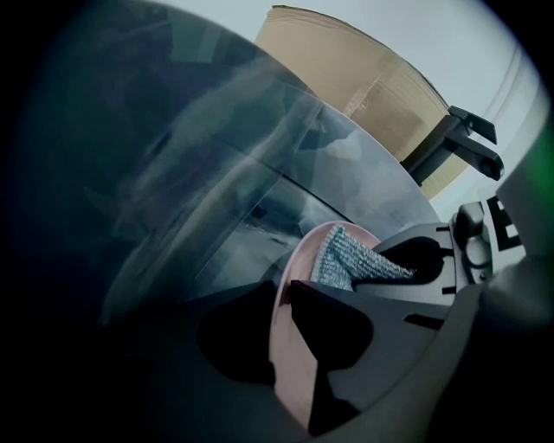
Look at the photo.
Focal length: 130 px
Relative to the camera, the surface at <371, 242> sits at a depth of 16.1cm.
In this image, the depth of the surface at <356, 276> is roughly 11.5cm.
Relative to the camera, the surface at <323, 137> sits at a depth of 15.4cm.
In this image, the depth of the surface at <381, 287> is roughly 9.1cm.
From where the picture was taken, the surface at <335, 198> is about 20.7cm away.
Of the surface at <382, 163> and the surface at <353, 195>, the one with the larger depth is the surface at <353, 195>.
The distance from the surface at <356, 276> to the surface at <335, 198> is 13.2cm.
